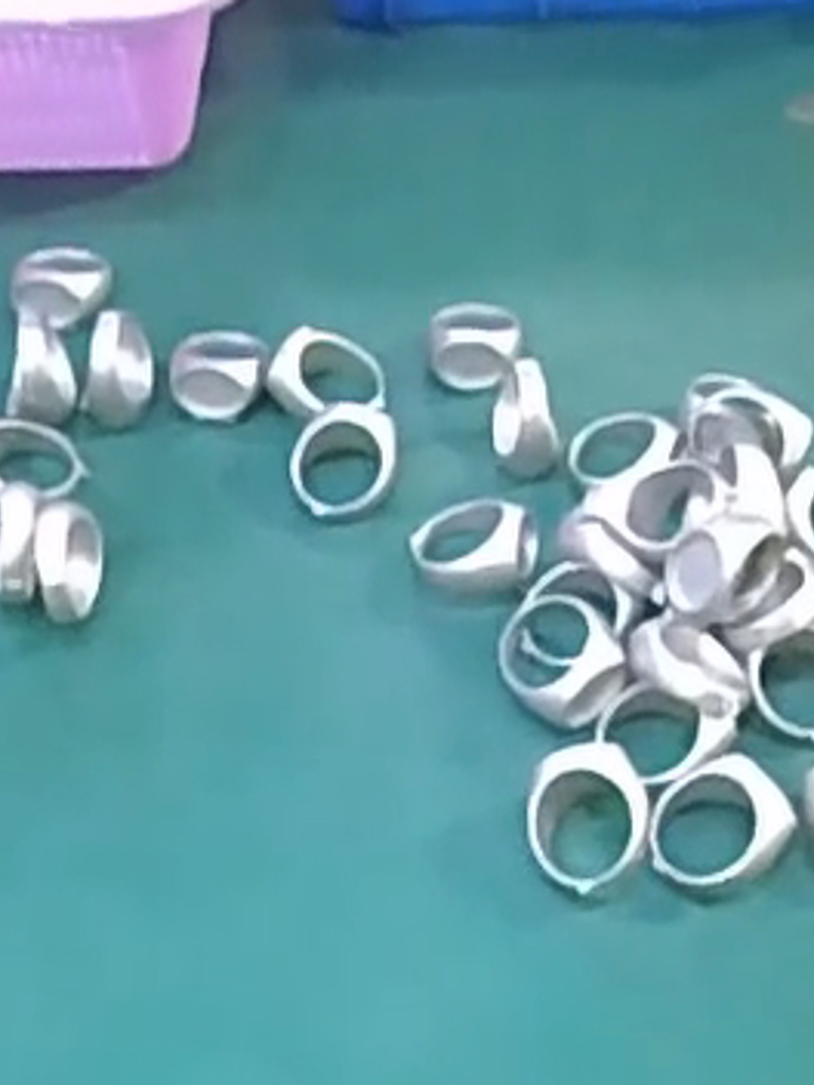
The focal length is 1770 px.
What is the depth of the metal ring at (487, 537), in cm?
39.2
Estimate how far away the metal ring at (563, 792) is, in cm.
34.5
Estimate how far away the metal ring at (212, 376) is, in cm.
43.4
